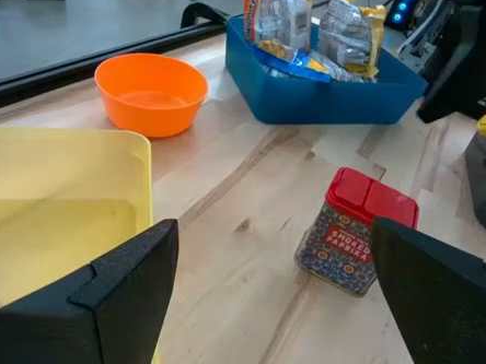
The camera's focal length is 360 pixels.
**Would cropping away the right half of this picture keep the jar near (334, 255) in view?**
no

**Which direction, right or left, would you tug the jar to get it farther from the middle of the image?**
right

